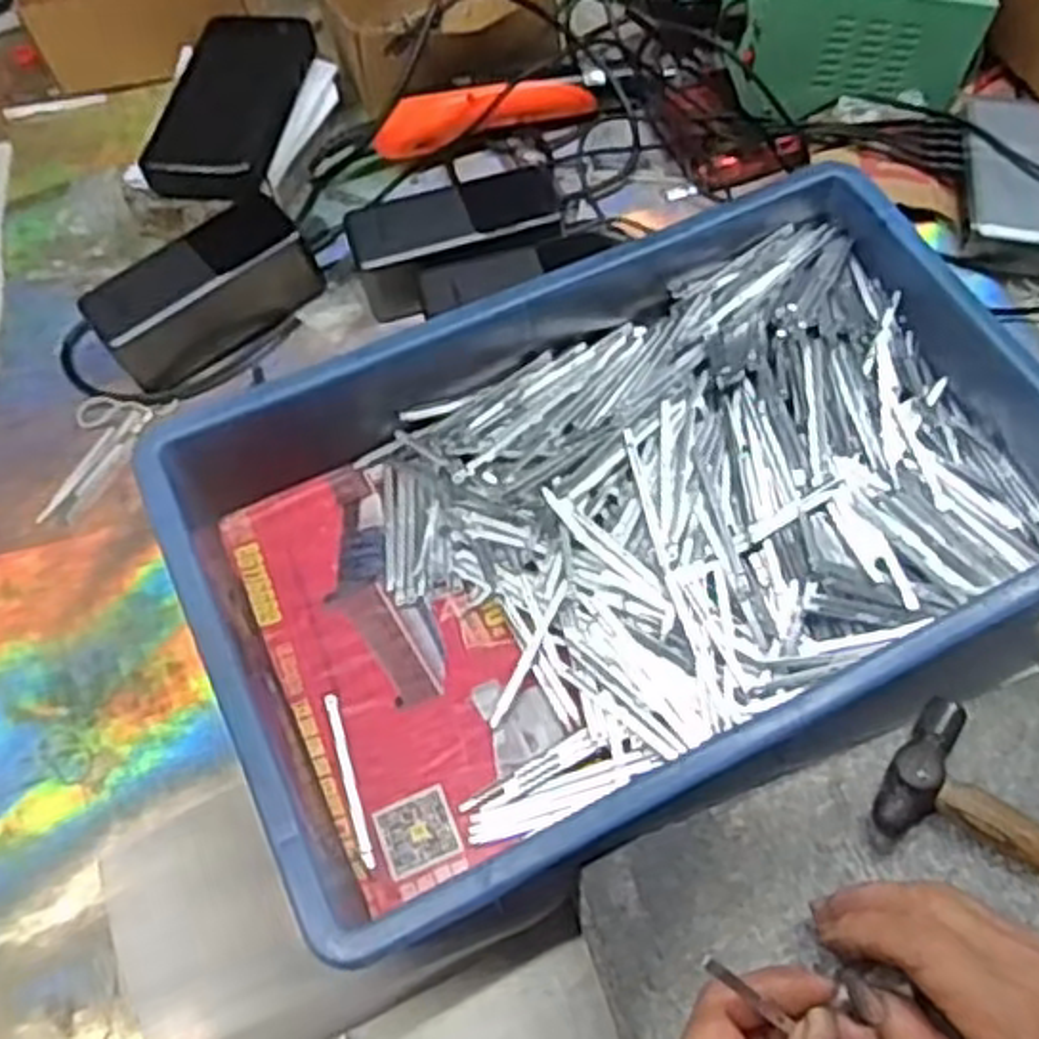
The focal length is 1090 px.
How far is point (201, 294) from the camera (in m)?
0.648
